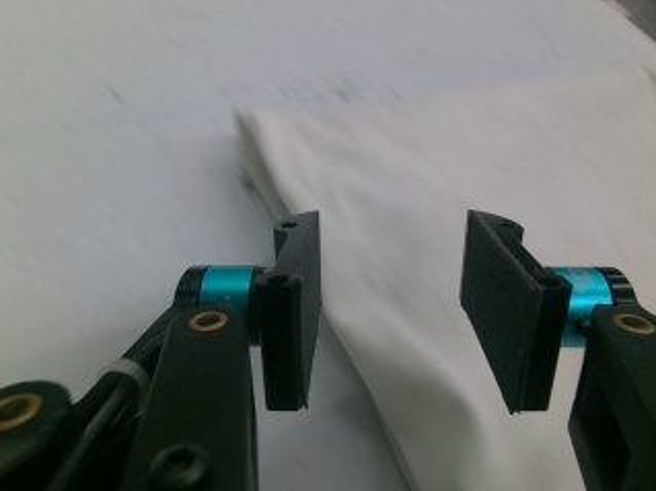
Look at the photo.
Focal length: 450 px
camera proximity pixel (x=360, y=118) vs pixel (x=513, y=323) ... pixel (x=513, y=323)
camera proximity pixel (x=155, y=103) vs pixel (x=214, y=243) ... pixel (x=214, y=243)
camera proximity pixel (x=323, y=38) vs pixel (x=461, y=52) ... pixel (x=323, y=38)
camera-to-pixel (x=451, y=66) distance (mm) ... 261
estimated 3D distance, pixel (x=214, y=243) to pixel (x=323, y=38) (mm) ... 144
